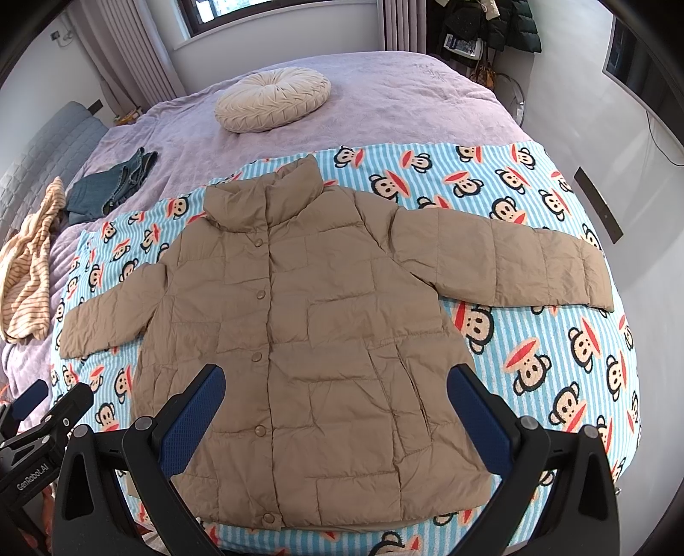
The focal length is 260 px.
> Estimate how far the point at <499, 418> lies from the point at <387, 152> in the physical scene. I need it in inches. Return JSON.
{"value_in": 22.7}
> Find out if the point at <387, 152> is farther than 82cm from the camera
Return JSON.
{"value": false}
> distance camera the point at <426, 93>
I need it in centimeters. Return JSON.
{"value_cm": 64.0}
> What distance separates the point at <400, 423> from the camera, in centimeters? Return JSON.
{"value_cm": 28.1}
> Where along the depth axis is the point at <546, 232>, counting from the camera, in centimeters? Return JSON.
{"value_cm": 36.7}
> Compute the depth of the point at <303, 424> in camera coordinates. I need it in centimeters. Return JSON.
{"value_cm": 29.4}
